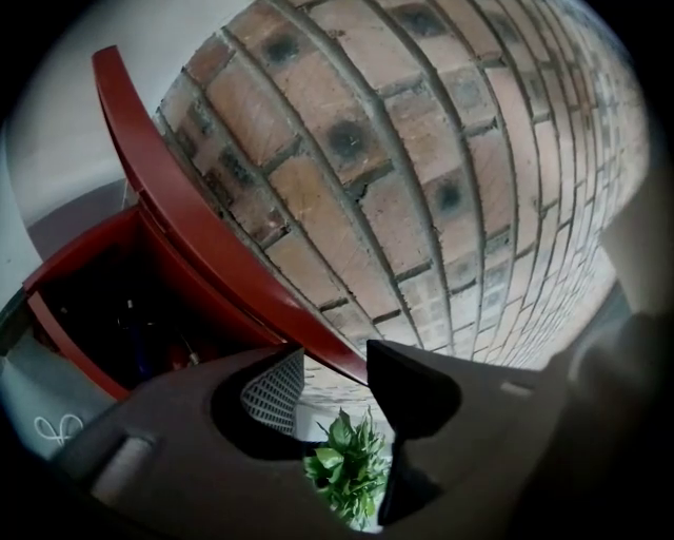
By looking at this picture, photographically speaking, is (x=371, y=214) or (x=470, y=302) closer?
(x=371, y=214)

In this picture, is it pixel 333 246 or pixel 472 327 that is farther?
pixel 472 327

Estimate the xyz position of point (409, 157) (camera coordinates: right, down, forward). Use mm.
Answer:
(63, -94, 115)

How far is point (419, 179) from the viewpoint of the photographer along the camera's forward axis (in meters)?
0.12

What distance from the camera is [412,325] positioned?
0.24 metres

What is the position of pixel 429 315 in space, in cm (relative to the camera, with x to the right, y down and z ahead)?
(14.9, 7.9, 22.8)

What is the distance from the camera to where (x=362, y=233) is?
160mm

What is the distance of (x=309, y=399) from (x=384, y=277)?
2.522 ft

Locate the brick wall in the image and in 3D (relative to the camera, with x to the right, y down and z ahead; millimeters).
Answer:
(422, 158), at (76, -95, 114)

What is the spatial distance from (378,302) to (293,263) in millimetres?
126

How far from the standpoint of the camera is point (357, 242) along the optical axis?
16.6 centimetres

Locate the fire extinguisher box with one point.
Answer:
(84, 249)

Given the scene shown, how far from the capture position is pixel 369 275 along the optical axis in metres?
0.19

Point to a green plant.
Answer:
[343, 474]

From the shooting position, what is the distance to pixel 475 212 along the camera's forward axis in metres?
0.13

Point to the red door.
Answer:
(178, 199)

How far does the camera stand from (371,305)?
0.720 feet

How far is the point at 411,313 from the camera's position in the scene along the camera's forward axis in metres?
0.23

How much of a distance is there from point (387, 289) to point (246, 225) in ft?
0.61

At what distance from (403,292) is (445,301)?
0.249 feet

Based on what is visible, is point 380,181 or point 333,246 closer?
point 380,181
